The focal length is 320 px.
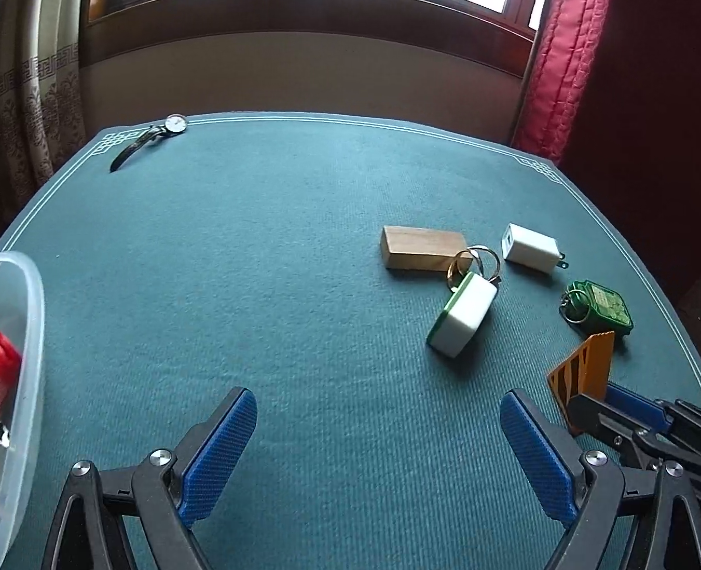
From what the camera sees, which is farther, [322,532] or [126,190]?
[126,190]

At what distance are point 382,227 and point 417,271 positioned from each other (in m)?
0.038

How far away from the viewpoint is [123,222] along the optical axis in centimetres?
20.4

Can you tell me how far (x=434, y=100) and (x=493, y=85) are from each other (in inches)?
6.15

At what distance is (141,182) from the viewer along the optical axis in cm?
24.4

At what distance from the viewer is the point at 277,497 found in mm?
105

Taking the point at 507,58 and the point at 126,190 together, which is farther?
the point at 507,58

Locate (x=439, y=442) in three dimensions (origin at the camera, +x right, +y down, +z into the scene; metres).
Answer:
(0.039, 0.072, 0.128)

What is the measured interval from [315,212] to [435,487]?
194 mm

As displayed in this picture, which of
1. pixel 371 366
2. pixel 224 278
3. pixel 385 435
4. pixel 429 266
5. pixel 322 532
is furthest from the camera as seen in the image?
pixel 429 266

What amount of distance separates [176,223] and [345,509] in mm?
211

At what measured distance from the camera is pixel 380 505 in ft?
0.350

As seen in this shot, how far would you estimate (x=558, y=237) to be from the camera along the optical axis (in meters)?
0.274

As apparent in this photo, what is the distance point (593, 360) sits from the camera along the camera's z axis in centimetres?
13.0

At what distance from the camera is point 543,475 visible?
67 mm

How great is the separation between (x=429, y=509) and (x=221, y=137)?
0.382m

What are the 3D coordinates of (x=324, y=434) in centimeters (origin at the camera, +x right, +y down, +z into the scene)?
(-1.2, 6.4, 12.6)

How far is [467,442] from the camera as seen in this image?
0.129 meters

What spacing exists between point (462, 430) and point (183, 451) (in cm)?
12.0

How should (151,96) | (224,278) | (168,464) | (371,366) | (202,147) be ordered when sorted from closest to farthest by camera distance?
1. (168,464)
2. (371,366)
3. (224,278)
4. (202,147)
5. (151,96)

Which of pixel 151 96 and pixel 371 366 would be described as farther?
pixel 151 96

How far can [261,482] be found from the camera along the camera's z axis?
108mm

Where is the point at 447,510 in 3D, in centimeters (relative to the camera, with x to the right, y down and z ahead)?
(4.0, 9.6, 10.6)
